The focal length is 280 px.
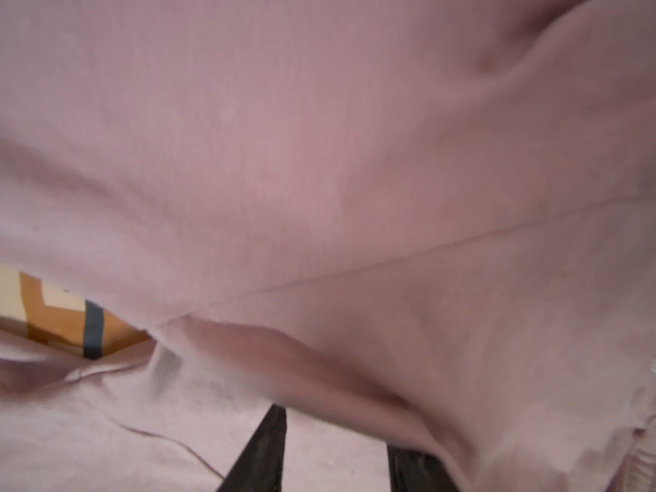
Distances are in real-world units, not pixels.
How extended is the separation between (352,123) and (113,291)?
90 millimetres

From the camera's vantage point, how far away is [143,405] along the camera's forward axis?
10.5 centimetres

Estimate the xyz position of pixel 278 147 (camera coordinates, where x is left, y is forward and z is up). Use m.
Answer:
(0.015, 0.085, 0.028)

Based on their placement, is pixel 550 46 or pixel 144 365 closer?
pixel 550 46

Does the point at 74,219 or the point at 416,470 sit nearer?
the point at 416,470

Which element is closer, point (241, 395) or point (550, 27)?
point (550, 27)

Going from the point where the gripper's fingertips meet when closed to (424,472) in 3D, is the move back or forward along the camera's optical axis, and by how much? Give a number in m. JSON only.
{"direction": "back", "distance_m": 0.032}

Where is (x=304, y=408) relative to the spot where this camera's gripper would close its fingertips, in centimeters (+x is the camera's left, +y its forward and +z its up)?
(1.0, 0.7, -0.2)

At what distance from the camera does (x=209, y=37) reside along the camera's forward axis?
77 millimetres

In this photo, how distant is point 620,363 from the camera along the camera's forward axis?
0.340 feet

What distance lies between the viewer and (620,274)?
95 mm

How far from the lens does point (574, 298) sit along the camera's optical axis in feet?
0.315

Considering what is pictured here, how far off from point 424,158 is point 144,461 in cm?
15.9

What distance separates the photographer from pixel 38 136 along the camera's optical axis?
8.1cm

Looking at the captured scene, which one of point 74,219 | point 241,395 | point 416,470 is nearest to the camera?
point 416,470

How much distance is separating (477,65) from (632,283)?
0.304 ft

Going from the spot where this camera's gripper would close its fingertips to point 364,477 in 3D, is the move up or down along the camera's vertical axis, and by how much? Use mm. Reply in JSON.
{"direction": "down", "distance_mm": 40}

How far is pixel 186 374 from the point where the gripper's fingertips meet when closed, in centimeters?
5.7

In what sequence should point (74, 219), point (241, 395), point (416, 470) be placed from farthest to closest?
point (241, 395) → point (74, 219) → point (416, 470)

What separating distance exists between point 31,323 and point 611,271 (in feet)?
0.690

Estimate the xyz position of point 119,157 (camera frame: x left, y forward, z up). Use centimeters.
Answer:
(6.0, 8.3, 2.4)

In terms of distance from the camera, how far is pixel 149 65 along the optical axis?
0.078 metres

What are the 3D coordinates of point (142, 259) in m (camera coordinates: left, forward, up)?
(0.057, 0.087, -0.004)

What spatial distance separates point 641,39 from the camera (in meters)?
0.077

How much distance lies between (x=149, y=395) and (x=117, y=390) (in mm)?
11

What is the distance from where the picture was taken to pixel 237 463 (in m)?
0.065
